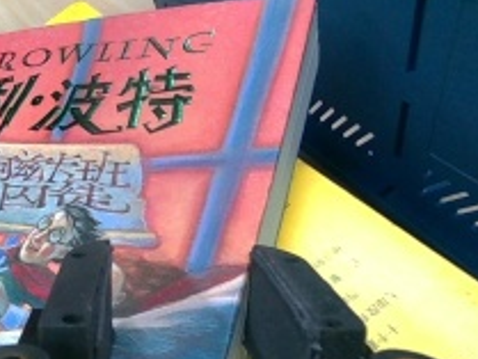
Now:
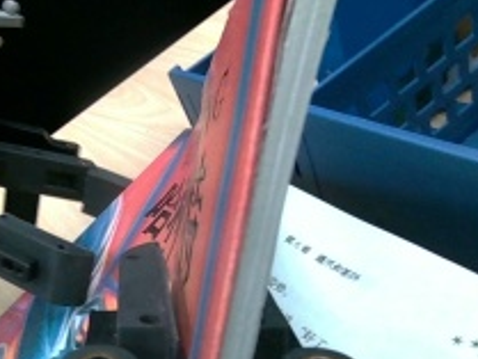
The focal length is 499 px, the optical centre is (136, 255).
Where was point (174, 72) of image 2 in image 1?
out of view
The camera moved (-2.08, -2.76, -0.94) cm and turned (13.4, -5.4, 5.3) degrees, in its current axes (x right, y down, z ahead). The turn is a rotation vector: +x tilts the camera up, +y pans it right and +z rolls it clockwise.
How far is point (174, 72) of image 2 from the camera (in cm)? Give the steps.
In image 1: out of view, so can't triangulate
Depth ≈ 24.9 cm
